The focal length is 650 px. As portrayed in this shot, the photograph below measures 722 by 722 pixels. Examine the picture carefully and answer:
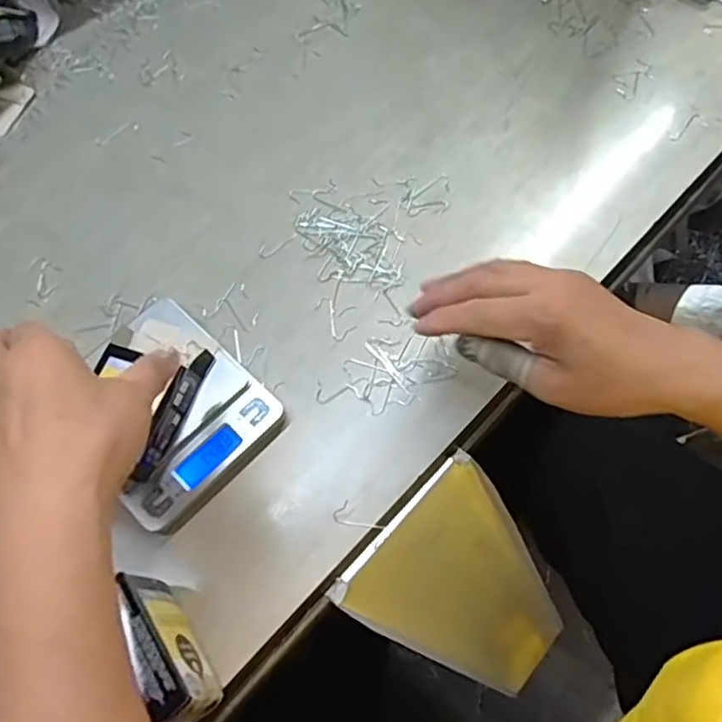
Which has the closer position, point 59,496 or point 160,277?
point 59,496

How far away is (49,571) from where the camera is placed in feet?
0.83

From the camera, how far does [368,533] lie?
389mm

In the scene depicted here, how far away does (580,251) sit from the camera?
1.470ft

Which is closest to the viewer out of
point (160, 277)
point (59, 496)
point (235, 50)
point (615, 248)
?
point (59, 496)

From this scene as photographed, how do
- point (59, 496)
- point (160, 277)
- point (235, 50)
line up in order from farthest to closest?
point (235, 50) → point (160, 277) → point (59, 496)

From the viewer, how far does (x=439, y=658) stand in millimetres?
406

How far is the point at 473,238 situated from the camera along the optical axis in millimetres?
462

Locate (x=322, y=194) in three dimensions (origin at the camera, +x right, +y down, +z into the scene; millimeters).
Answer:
(-27, -128, 497)

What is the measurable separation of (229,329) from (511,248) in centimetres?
20.6

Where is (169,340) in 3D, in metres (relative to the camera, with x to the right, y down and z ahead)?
(-0.121, -0.014, 0.434)

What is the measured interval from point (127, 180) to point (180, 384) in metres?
0.21

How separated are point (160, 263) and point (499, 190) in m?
0.26

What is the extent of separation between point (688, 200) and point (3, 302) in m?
0.51

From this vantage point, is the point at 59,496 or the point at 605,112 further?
the point at 605,112

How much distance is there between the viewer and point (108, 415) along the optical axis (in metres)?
0.30

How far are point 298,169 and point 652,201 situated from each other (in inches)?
10.69

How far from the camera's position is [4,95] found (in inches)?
22.92

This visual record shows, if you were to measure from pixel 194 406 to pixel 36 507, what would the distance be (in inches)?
6.26

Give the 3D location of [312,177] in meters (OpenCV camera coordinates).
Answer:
(-0.035, -0.143, 0.505)

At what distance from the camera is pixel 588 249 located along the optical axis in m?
0.45

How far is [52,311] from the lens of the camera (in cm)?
48.6

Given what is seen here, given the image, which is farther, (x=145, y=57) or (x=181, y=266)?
(x=145, y=57)
